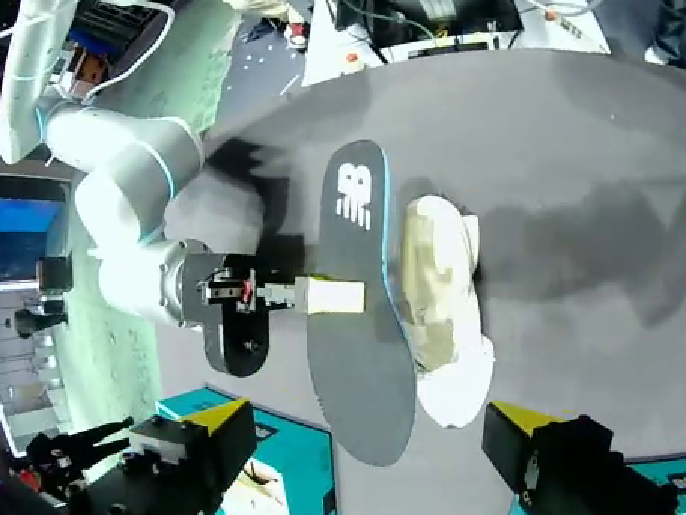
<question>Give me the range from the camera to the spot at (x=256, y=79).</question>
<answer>172.2 cm.</answer>
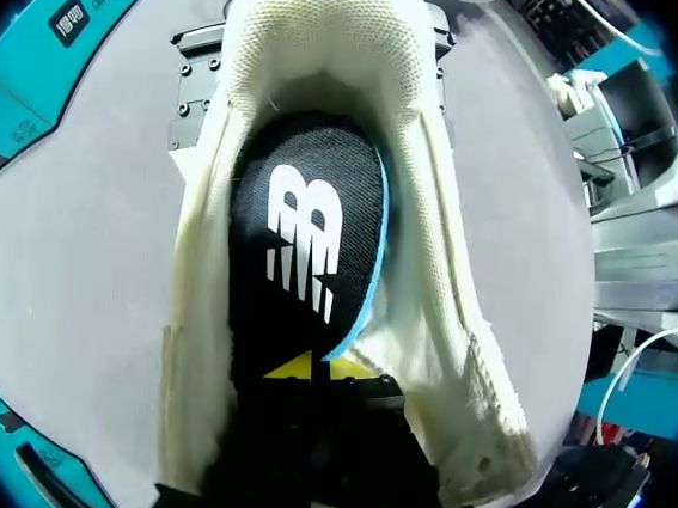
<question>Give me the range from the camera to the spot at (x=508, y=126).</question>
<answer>18.6 cm.</answer>
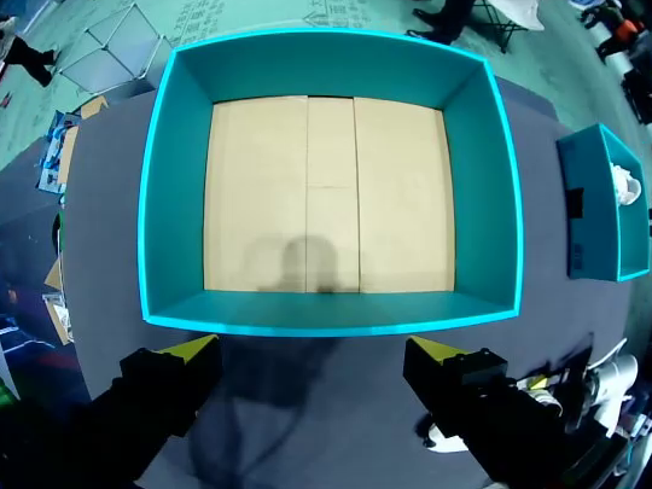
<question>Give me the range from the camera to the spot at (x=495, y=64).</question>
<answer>117.0 cm.</answer>
